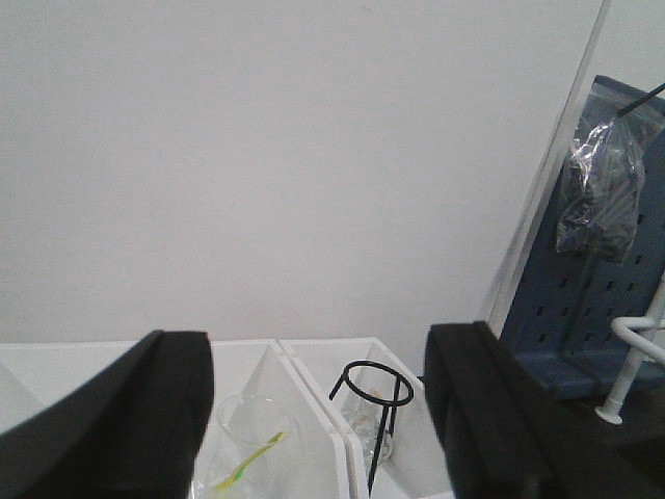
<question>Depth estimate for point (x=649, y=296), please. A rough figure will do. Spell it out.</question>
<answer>one thousand fifty-one millimetres</answer>
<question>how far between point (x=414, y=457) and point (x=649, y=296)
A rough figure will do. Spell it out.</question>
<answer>seven hundred forty-seven millimetres</answer>
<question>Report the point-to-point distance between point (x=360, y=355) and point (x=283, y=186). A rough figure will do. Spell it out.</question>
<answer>two hundred fifty millimetres</answer>
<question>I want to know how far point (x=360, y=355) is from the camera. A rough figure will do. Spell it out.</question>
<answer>six hundred ninety millimetres</answer>
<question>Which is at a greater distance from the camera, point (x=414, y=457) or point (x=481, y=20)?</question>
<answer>point (x=481, y=20)</answer>
